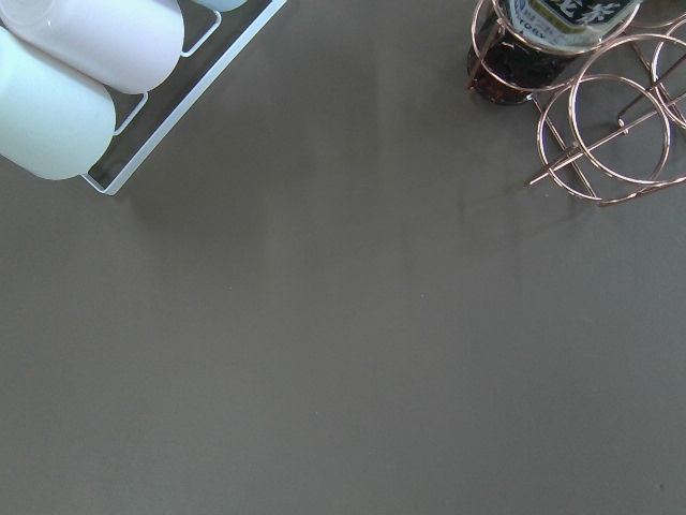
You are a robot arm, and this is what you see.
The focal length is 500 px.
In the real scene, the surface at (306, 92) and the surface at (409, 445) are separated by 11.7 inches, point to point.
The 3D distance between the surface at (567, 236) and the surface at (167, 120) comes to 13.3 inches.
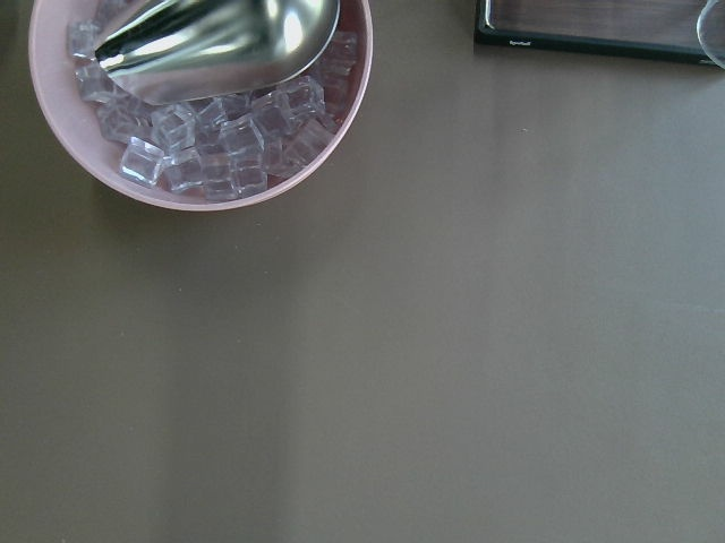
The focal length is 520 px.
In the real scene, the surface at (450, 138) and the surface at (16, 243) are separated by 13.2 inches, point to point.
The 3D distance between the surface at (274, 96) and the surface at (315, 385) comes to 8.1 inches.
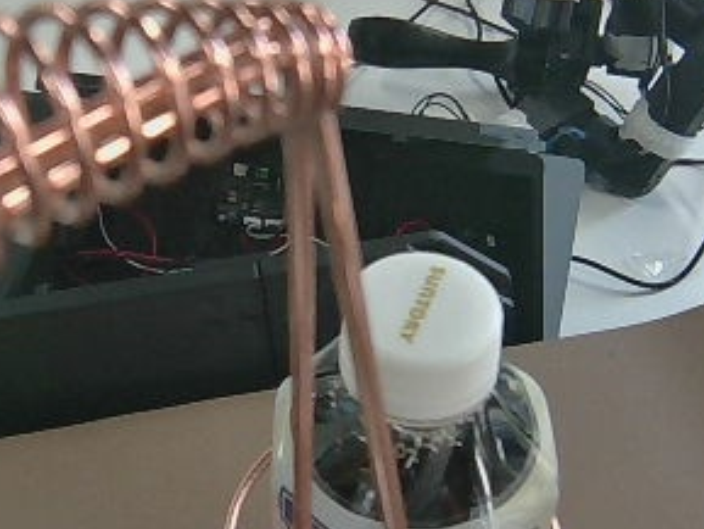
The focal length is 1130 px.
In the real scene, the surface at (566, 106) and the surface at (688, 376) are separated by 10.6 inches, point to point.
The 3D distance between the surface at (210, 476) and the surface at (313, 181) comes to 13.4 inches.
